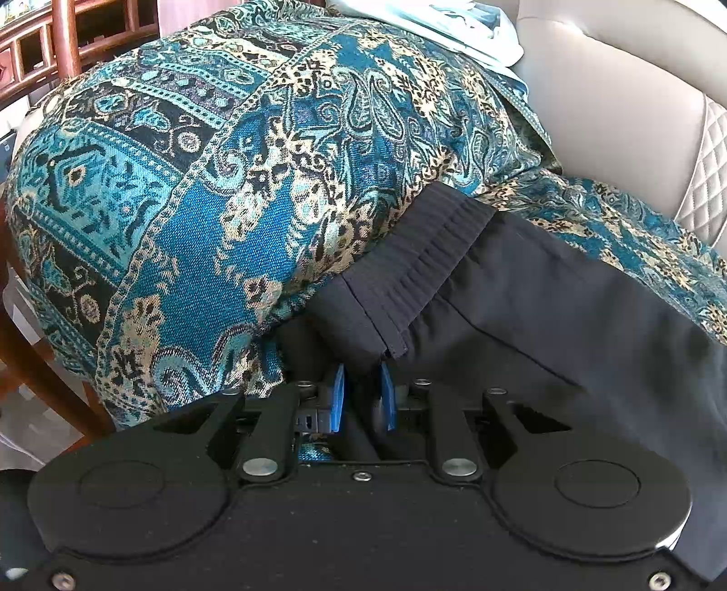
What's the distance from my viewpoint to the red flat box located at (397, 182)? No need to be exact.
red flat box not visible
please estimate depth for the black pants located at (522, 291)
No need to be exact.
19 cm
How far are pixel (97, 283) and pixel (473, 255) from each other? No need to be exact.
21 cm
From where this photo was taken, how far away is the patterned throw located at (204, 191)? No need to be exact.
16 cm
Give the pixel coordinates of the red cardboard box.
not in frame
